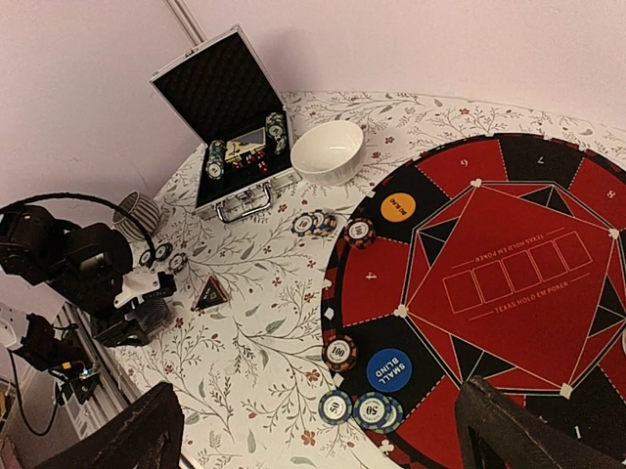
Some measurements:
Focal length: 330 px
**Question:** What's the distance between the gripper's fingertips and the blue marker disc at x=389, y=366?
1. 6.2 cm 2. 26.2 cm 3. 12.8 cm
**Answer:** 2

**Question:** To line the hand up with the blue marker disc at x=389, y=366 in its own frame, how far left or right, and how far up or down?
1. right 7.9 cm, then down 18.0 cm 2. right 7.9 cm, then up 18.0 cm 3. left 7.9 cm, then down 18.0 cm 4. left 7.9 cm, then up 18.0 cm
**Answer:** 1

